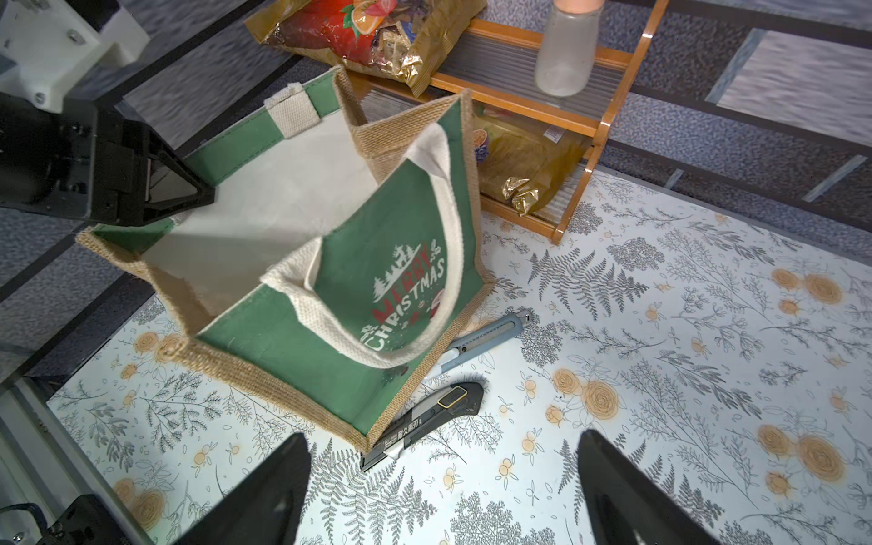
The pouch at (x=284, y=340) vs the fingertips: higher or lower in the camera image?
higher
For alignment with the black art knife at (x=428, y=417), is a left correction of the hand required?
yep
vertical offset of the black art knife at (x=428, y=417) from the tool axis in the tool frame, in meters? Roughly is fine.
0.21 m down
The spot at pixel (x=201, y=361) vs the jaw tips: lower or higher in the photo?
higher
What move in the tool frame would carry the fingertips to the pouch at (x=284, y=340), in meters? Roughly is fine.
0.09 m left, then 0.03 m down, then 0.08 m forward
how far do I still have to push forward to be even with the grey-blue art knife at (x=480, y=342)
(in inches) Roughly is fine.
10 in
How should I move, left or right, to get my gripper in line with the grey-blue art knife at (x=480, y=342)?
right
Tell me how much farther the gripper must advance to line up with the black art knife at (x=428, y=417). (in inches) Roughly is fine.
7 in
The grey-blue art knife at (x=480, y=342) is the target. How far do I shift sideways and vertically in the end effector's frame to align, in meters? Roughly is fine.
0.05 m right, then 0.16 m down
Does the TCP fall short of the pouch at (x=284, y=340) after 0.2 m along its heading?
nope
